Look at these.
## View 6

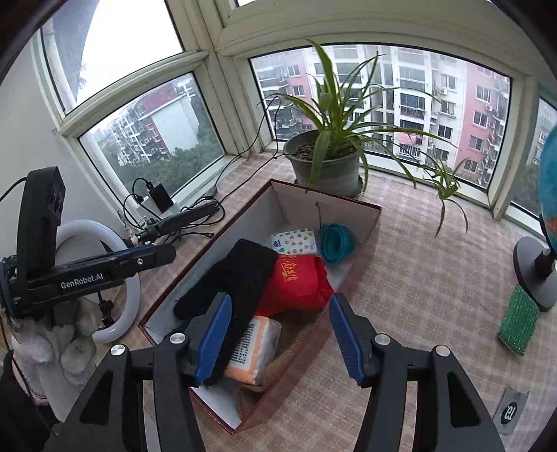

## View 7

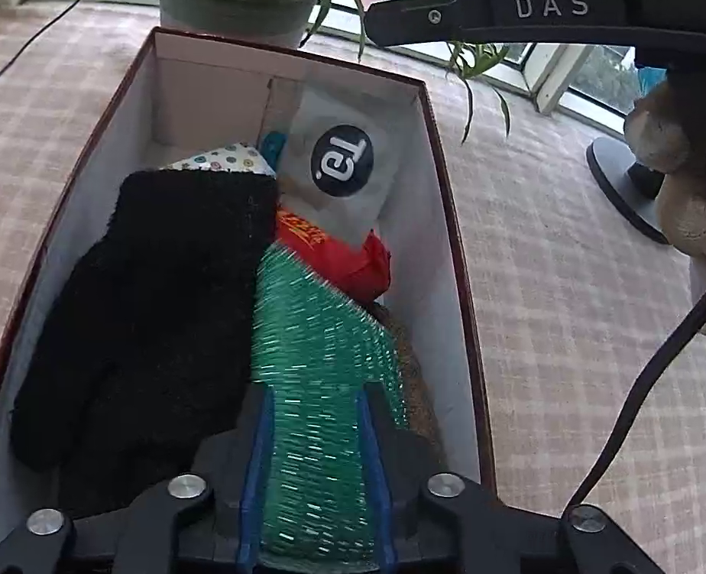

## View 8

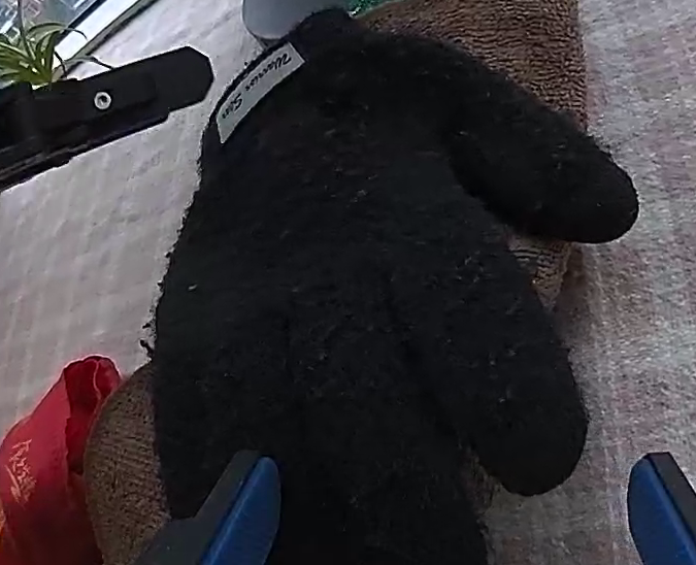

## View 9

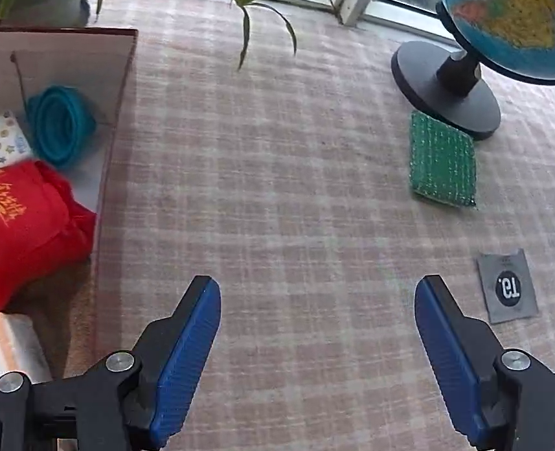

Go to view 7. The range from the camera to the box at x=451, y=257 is twenty-two centimetres.
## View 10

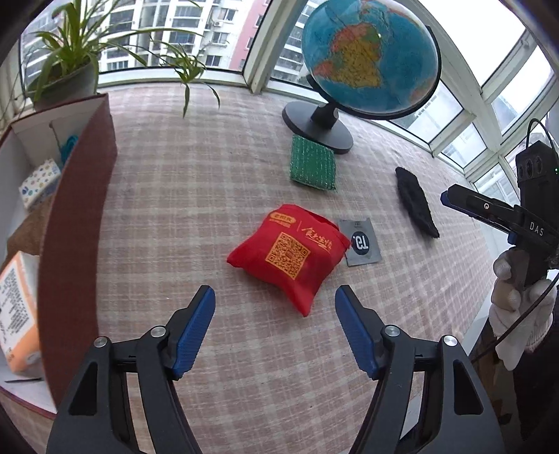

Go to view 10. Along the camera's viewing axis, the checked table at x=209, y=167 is twenty-eight centimetres out.
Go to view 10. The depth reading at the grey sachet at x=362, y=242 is thirty-two centimetres.
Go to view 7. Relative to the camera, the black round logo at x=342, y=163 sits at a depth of thirty-one centimetres.
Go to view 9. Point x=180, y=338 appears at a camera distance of nine centimetres.
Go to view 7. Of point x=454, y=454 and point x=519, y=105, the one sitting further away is point x=519, y=105.
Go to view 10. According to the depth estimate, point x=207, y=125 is thirty-two centimetres from the camera.
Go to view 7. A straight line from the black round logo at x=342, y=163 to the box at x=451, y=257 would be thirteen centimetres long.
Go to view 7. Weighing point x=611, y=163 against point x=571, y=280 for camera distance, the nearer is point x=571, y=280.
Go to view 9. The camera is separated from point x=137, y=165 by thirty-one centimetres.
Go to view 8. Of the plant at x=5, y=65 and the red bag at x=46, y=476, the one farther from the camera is the plant.
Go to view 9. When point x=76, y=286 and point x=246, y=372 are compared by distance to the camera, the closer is point x=76, y=286.
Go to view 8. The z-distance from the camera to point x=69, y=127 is sixteen centimetres.
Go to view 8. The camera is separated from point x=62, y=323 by thirty-seven centimetres.
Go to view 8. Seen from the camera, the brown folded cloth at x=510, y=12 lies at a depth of nineteen centimetres.
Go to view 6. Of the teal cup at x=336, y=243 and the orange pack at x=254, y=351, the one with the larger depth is the teal cup.
